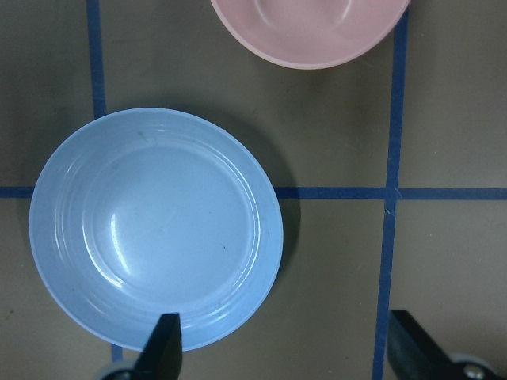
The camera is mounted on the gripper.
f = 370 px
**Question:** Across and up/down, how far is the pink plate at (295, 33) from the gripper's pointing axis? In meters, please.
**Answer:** Right by 0.017 m, up by 0.164 m.

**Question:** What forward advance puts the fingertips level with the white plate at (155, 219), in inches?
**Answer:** 5.9 in.

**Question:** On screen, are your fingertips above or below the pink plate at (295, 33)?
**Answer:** Below.

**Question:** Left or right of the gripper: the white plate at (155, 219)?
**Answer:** Left.

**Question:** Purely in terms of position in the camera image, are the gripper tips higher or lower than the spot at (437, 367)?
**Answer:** Higher.

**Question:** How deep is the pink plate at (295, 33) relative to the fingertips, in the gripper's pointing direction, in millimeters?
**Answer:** 129 mm.

